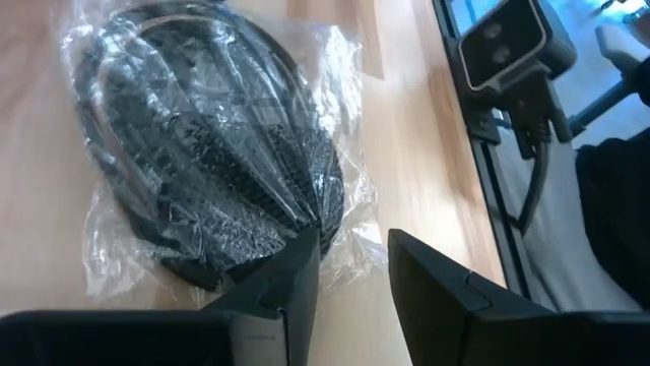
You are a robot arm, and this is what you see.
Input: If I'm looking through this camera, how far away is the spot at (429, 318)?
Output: 74 millimetres
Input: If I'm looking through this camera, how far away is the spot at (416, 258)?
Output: 82 millimetres
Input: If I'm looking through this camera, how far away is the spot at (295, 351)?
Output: 67 millimetres
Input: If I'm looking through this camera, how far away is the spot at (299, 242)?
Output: 93 millimetres
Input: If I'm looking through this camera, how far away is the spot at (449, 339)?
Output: 65 millimetres
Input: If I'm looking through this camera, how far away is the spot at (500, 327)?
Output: 50 millimetres
